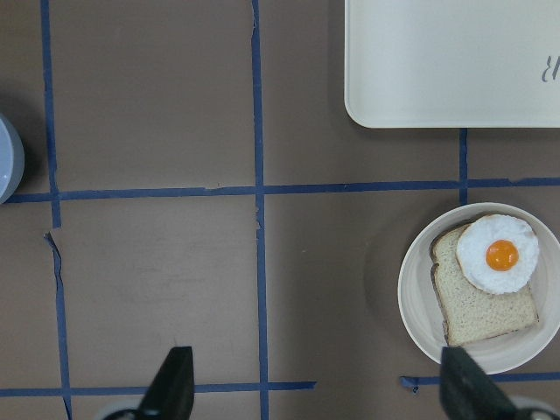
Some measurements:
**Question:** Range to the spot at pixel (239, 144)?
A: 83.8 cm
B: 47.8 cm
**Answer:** B

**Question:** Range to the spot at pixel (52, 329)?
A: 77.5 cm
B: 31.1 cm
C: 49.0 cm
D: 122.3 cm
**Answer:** C

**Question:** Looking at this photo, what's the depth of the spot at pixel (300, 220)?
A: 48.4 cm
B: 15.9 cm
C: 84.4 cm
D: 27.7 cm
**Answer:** A

